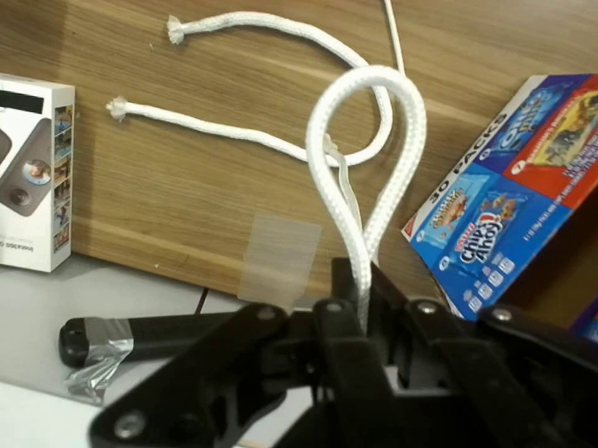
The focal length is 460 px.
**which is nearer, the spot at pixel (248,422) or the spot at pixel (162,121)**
The spot at pixel (248,422).

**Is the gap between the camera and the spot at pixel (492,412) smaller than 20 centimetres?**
Yes.

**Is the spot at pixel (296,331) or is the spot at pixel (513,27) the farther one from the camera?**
The spot at pixel (513,27).

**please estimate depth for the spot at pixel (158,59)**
53.8 centimetres.

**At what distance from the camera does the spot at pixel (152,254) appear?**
62.4 centimetres.

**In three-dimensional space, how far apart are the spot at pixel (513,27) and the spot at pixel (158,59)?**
40.9 centimetres.

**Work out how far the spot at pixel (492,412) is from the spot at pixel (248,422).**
6.0 centimetres.

